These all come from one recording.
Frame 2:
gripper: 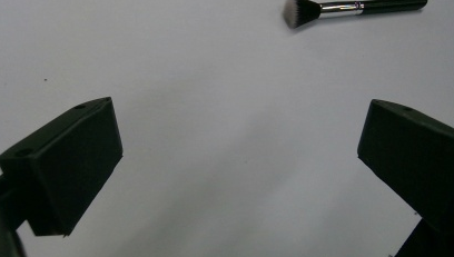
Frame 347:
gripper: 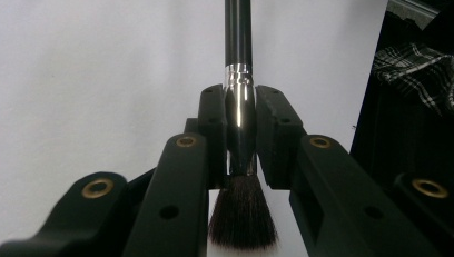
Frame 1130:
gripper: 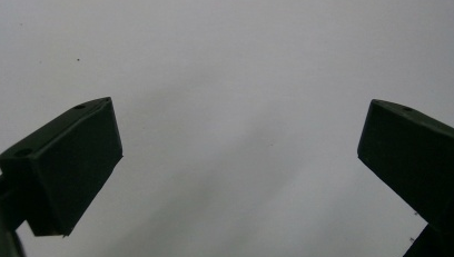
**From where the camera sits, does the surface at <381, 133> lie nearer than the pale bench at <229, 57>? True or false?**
true

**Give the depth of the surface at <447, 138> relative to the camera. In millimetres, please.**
~59 mm

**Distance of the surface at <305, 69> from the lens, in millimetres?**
~206 mm

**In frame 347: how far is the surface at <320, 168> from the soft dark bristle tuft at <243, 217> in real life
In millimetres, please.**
~38 mm

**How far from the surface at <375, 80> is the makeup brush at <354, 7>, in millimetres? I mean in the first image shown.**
~81 mm

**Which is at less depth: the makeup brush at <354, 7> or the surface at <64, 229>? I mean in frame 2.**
the surface at <64, 229>

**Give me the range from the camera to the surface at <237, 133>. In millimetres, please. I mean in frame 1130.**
~173 mm

